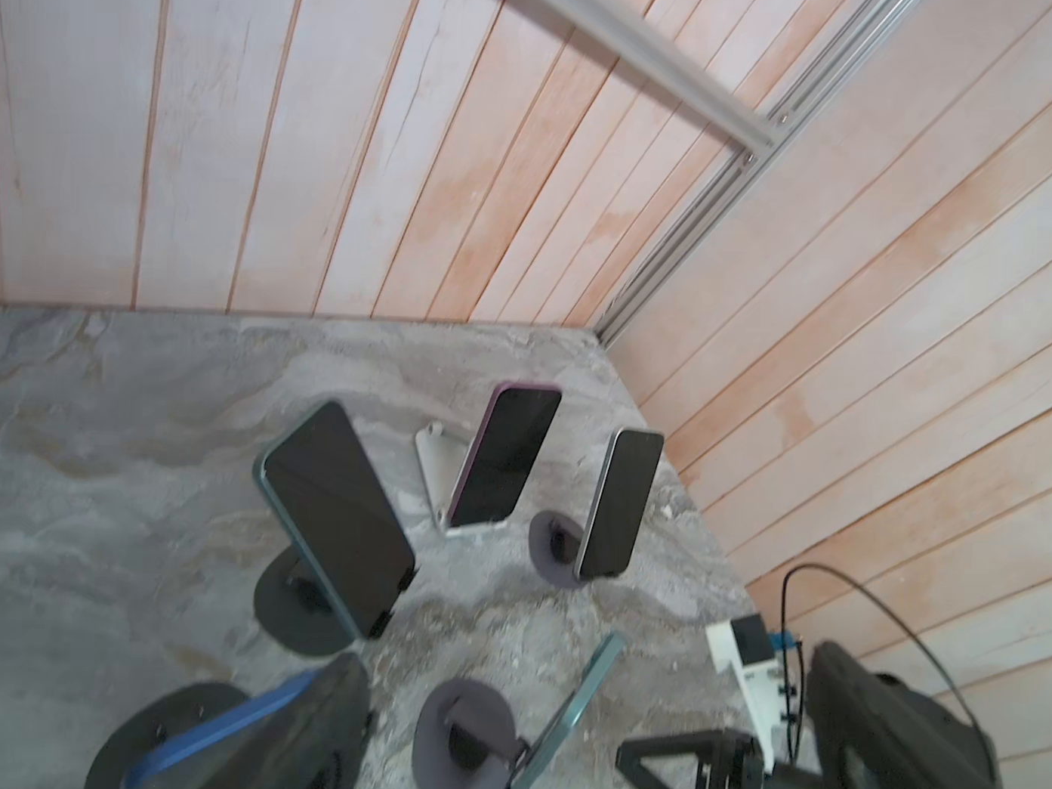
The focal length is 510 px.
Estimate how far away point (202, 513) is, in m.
0.374
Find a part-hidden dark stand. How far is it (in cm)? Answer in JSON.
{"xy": [297, 617], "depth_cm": 37.0}
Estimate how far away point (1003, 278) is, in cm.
57.0
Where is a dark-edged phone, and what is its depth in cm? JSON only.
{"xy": [317, 478], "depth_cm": 31.1}
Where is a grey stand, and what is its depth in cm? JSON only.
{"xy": [553, 537], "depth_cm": 55.3}
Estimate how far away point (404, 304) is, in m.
0.616
